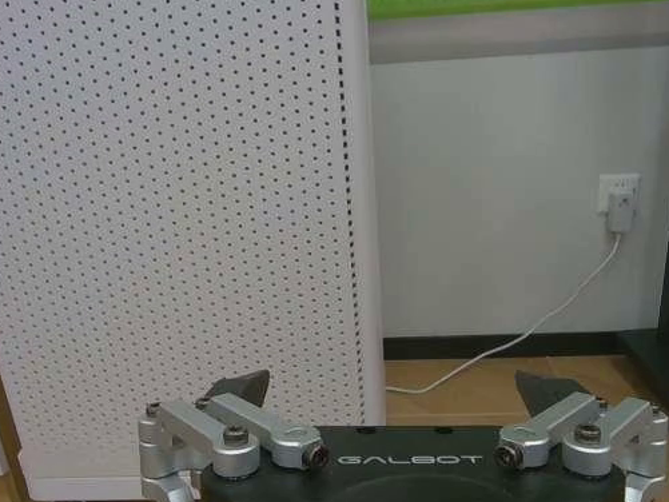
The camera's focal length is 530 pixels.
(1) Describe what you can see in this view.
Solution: A large white panel covered in small dark holes fills the left side, standing in front of a pale wall with a dark baseboard and a wood-look floor. On the right, a white cable runs down from a wall outlet to the floor and passes out of sight by the panel. Your own gripper, with its silver metal linkages and dark fingers, is along the bottom edge.
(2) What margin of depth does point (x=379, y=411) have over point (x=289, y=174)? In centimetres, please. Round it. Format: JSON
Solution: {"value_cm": 11}
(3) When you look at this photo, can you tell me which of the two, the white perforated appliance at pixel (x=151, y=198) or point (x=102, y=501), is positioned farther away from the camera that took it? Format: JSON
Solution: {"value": "point (x=102, y=501)"}
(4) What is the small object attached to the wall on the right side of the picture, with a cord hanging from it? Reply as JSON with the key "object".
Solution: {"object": "white plug in a wall outlet"}
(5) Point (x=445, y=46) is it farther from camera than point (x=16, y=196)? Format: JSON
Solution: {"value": true}
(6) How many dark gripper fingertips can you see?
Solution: Two fingertips
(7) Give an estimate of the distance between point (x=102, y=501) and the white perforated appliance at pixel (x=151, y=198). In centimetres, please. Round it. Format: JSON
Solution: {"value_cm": 56}
